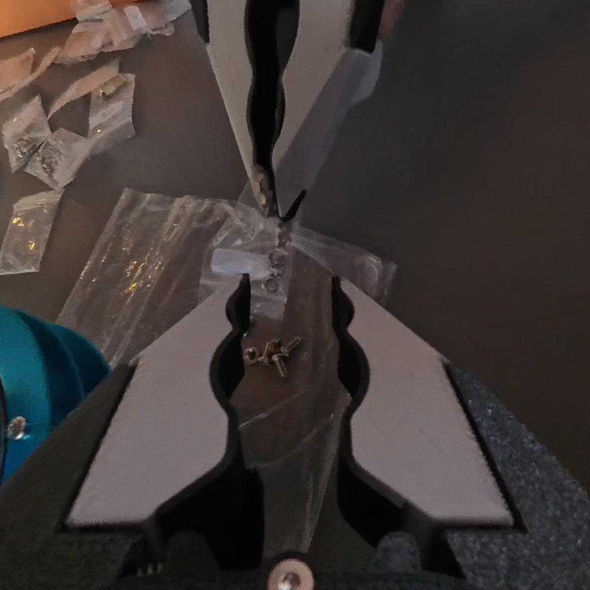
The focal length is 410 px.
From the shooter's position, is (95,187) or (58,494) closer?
(58,494)

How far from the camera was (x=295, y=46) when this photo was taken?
0.449 ft

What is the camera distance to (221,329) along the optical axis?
4.11 inches

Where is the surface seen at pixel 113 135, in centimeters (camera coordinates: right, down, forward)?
(-11.8, -10.3, 27.3)

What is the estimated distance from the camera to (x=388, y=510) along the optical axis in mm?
67

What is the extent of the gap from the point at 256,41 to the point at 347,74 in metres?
0.038

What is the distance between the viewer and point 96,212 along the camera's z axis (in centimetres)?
25.4

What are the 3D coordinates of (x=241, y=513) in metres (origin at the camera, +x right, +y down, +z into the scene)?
(-0.021, 0.085, 0.155)

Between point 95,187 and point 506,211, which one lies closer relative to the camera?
point 506,211

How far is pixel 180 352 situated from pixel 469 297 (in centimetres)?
11.3

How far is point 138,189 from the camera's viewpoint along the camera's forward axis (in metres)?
0.248

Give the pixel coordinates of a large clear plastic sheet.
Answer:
(147, 269)

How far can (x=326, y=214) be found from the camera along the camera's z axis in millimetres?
194

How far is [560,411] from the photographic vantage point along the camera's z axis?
0.133 metres

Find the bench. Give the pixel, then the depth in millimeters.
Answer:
[548, 148], 169 millimeters

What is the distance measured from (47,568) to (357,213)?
166mm

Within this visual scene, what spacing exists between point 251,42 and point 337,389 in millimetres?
129

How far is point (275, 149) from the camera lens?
152 millimetres

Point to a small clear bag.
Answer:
(273,254)
